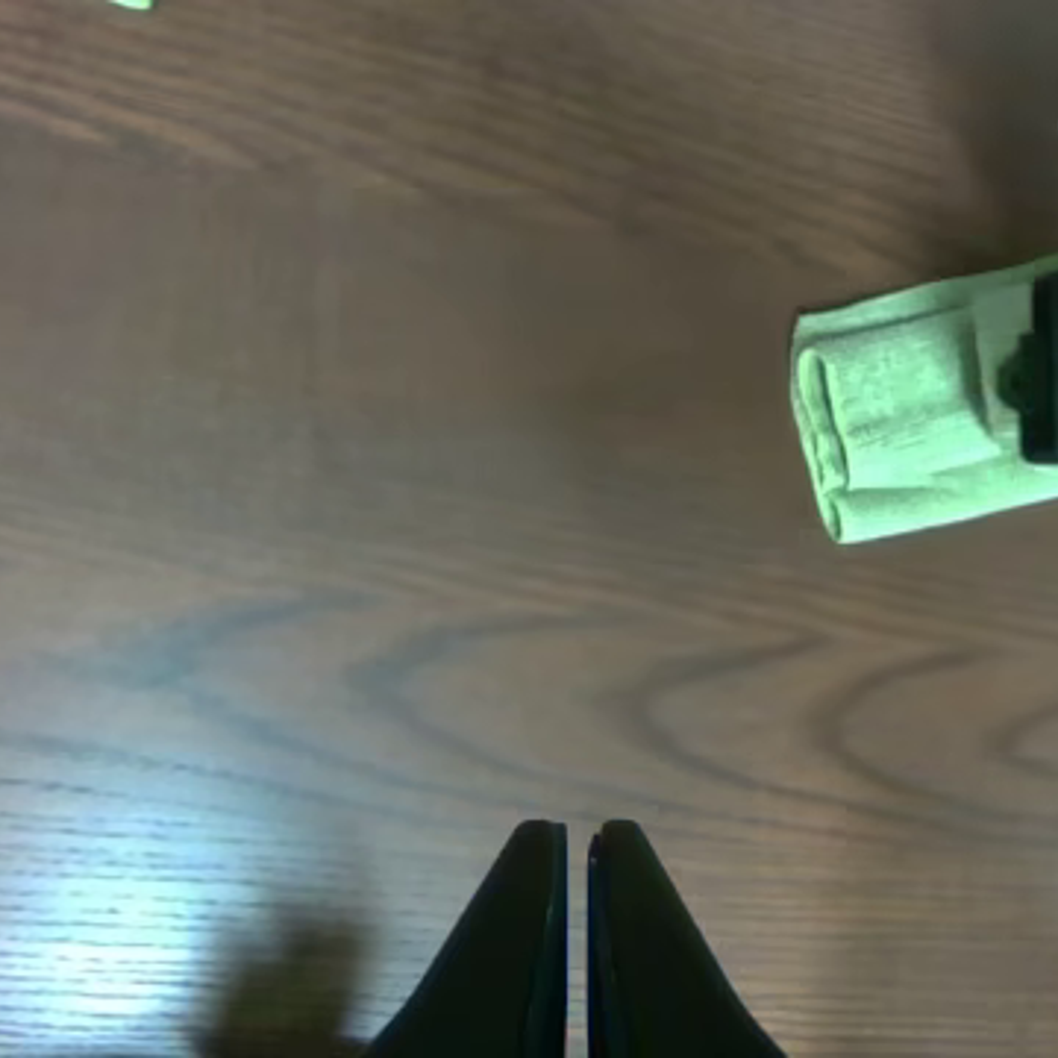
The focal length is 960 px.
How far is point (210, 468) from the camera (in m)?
0.402
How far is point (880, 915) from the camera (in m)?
0.448
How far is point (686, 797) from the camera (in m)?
0.433
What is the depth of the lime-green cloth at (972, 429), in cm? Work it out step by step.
Actual span: about 11.3 cm
Opposite edges: (940, 284), (991, 511)
Apparent span = sqrt((991 - 940)^2 + (511 - 284)^2) = 233 px
Depth = focal length * actual span / apparent span = 960 * 11.3 / 233 = 46.6 cm
